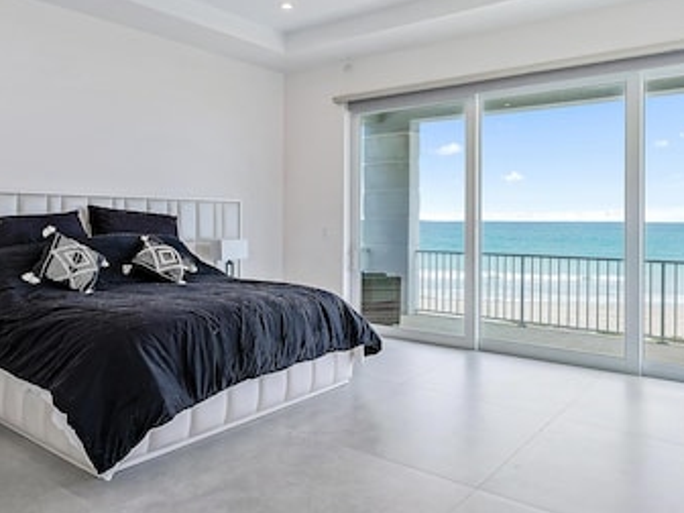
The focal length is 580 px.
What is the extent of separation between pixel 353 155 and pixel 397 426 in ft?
10.9

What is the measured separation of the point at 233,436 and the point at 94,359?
96cm

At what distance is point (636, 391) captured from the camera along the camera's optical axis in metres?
4.04

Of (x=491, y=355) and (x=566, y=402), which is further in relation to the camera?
(x=491, y=355)

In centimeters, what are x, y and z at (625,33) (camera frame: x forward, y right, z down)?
(422, 215, -169)

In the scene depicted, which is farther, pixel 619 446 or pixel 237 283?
pixel 237 283

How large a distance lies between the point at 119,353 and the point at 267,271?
3781 mm

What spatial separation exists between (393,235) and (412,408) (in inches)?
96.4

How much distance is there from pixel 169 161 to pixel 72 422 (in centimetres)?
322

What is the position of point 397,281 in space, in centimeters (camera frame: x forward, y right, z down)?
(584, 57, 24)

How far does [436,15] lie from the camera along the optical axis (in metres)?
4.57

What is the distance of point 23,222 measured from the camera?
4.11 metres

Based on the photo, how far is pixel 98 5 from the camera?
4395 mm

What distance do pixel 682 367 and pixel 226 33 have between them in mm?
4615

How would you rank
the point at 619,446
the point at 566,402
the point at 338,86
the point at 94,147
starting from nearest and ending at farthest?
the point at 619,446 < the point at 566,402 < the point at 94,147 < the point at 338,86

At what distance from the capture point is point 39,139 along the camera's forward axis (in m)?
4.43

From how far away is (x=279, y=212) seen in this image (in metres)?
6.51

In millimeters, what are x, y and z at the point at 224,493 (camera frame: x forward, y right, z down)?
(2615, -506, 1022)

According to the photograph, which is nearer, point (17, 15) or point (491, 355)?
point (17, 15)

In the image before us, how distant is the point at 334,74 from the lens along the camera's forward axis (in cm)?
600

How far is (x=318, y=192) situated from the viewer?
621 centimetres

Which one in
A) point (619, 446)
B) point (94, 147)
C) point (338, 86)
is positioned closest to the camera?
point (619, 446)

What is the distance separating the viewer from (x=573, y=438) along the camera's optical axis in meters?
3.20
